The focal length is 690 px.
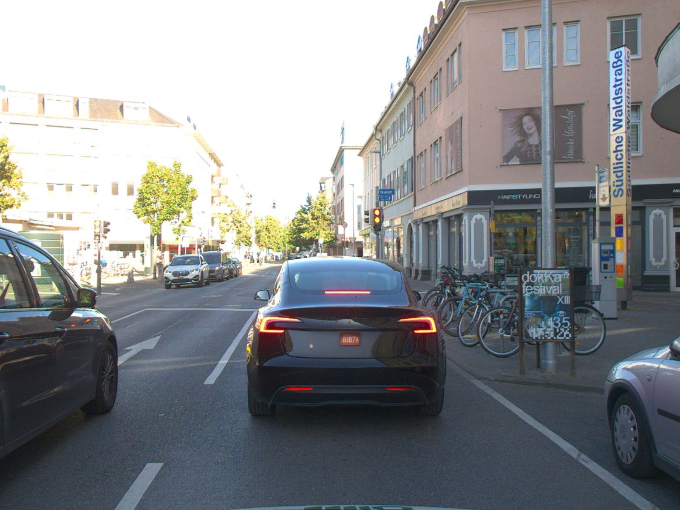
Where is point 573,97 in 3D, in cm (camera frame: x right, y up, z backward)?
(889, 573, -2641)

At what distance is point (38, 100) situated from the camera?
77792mm

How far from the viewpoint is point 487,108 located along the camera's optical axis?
89.8 ft

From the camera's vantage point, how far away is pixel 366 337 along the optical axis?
5.74 metres

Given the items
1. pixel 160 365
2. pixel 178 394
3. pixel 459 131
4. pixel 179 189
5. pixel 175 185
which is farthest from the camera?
pixel 179 189

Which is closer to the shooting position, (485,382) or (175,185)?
(485,382)

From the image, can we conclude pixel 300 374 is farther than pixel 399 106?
No

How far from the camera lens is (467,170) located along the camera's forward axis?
27819 millimetres

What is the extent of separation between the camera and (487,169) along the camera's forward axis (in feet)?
89.8

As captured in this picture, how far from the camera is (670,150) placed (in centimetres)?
2542

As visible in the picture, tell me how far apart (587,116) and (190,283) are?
19.1m

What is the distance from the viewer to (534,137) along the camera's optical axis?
26.8 m

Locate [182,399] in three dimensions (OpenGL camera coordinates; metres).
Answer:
(-1.67, -1.46, -7.24)

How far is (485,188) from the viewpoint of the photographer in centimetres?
2729

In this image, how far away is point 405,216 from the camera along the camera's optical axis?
143ft

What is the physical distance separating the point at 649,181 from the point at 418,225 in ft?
50.5

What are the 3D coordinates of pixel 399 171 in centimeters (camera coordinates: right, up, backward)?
(393, 525, -4554)

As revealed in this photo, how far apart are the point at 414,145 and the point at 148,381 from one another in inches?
1301

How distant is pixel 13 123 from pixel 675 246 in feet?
234

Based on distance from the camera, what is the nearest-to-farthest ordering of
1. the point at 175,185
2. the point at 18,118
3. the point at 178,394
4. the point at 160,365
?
the point at 178,394, the point at 160,365, the point at 175,185, the point at 18,118

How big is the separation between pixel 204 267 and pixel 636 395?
100 ft

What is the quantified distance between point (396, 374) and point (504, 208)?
74.2ft
